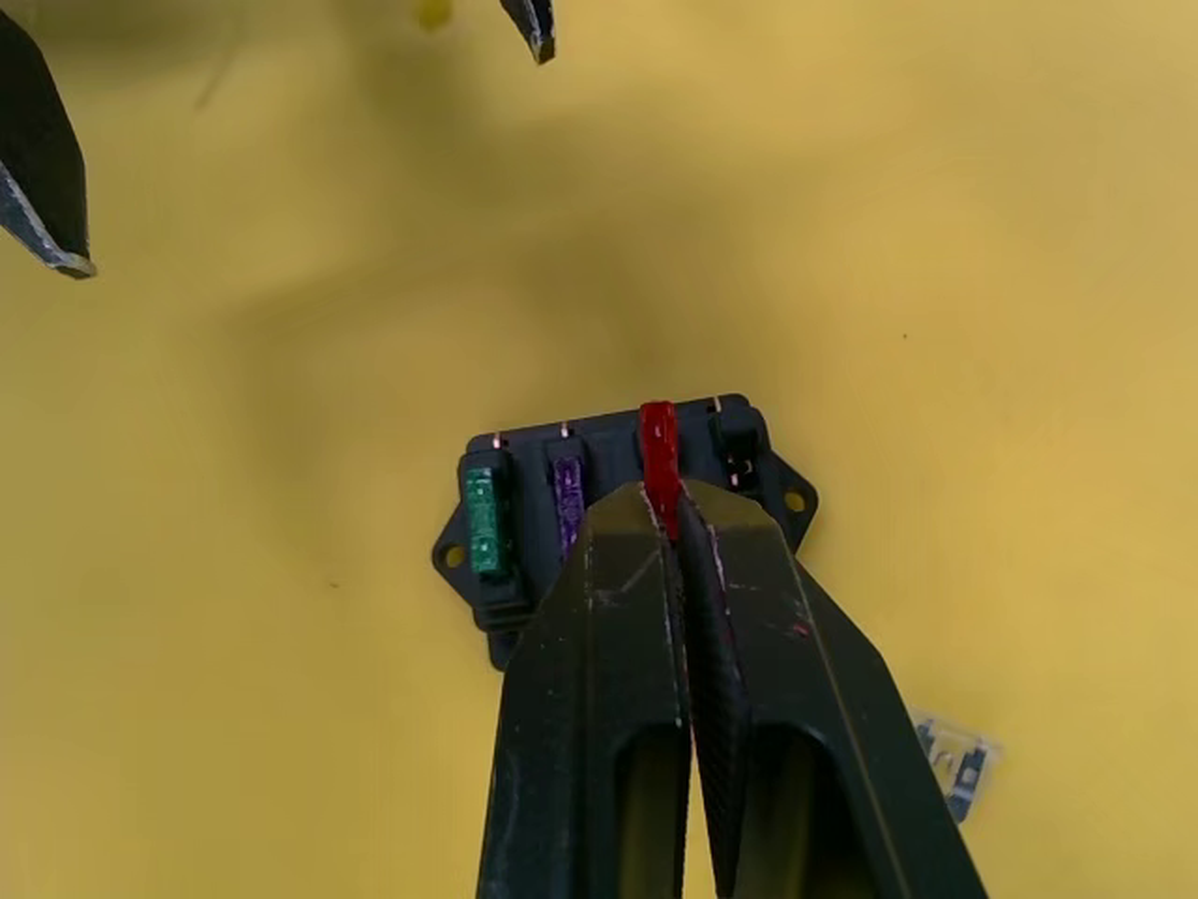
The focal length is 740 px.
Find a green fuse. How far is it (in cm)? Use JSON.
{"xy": [489, 547], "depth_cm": 15.0}
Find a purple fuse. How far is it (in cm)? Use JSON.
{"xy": [568, 469], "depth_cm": 15.6}
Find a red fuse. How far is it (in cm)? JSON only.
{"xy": [656, 454], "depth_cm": 10.1}
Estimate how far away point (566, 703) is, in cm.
6.0
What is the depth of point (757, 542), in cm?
7.4
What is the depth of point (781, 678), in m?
0.061
